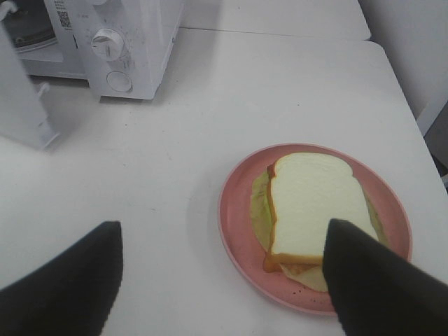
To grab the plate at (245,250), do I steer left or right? right
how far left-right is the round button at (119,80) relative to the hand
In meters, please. left: 0.141 meters
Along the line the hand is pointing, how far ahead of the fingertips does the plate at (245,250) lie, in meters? 0.210 meters
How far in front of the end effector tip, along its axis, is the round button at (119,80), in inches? 16.0 inches
